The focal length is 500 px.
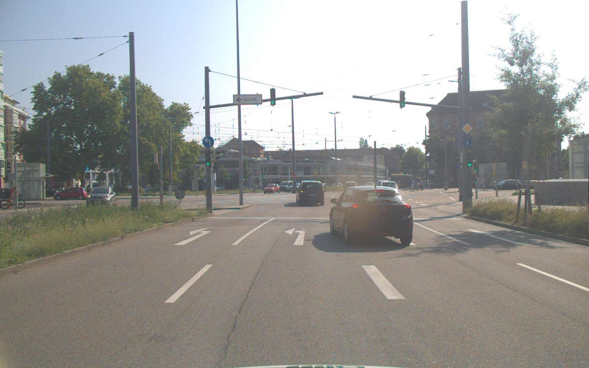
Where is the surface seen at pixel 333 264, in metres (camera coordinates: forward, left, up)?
(9.30, -0.64, -1.49)

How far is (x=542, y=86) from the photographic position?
59.1ft

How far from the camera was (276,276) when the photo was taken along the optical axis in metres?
8.13

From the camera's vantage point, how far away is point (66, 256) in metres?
9.90

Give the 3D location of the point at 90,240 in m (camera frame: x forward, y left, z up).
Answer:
(11.08, 4.68, -1.28)

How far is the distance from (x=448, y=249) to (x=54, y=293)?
840 cm

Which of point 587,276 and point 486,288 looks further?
point 587,276

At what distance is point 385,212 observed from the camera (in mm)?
11642

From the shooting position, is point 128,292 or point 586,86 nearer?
point 128,292

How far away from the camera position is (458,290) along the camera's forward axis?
7.20m

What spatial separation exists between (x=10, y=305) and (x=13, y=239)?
562 centimetres

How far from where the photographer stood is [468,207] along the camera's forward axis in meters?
24.1

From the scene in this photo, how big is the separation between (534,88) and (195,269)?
14.8 metres

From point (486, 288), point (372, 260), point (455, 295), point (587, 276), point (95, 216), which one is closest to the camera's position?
point (455, 295)

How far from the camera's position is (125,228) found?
1350 centimetres

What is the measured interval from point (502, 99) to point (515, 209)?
4485 mm

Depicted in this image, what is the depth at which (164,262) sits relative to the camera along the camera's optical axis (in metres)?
9.40

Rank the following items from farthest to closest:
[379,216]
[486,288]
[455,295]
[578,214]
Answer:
[578,214], [379,216], [486,288], [455,295]

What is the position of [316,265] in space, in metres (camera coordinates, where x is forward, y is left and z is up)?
(9.38, -0.33, -1.52)

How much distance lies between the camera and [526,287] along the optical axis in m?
7.47

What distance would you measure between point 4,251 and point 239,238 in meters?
5.81

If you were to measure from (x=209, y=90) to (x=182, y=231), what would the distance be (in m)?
11.8

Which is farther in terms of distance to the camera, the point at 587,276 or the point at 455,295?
the point at 587,276
